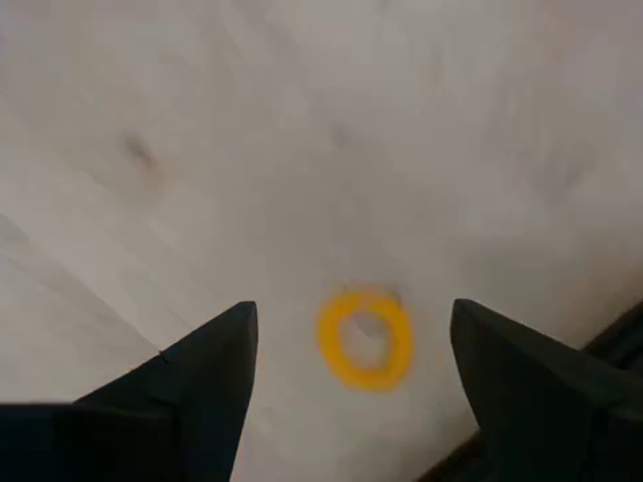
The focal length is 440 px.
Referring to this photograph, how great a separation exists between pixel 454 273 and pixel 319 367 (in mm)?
84

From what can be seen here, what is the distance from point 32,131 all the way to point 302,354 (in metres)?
0.174

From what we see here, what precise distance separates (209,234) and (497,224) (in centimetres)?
13.8

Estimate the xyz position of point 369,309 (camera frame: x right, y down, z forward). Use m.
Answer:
(0.023, 0.034, 0.217)

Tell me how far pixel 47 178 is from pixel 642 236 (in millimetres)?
287

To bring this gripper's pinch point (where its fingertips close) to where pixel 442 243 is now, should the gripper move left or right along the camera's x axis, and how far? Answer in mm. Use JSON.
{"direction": "right", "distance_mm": 50}

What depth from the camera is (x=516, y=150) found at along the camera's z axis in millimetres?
198

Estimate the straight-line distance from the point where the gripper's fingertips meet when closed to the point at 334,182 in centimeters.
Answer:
10.6

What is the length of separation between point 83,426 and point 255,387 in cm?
20.1

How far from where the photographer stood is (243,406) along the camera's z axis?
0.303 feet

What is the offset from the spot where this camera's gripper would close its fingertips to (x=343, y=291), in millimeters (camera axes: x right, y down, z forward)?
(3, 6, 106)

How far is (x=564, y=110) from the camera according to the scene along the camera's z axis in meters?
0.193

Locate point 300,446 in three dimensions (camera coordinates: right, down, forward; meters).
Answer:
(-0.012, 0.113, 0.236)

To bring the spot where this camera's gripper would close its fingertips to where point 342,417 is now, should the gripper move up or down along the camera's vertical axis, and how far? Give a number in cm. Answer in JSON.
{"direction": "down", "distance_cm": 7.5}

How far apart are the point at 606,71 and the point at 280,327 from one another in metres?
0.189

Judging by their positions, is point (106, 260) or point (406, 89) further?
point (106, 260)

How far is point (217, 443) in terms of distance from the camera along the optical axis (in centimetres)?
7.5

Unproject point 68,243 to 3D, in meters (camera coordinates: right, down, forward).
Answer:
(-0.130, 0.001, 0.218)

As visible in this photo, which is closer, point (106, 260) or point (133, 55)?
point (133, 55)

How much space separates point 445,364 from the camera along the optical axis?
8.71 inches

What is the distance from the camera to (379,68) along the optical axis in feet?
0.635

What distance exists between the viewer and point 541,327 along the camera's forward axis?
0.703 ft

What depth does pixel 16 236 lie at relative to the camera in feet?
0.718

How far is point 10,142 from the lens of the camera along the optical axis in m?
0.209
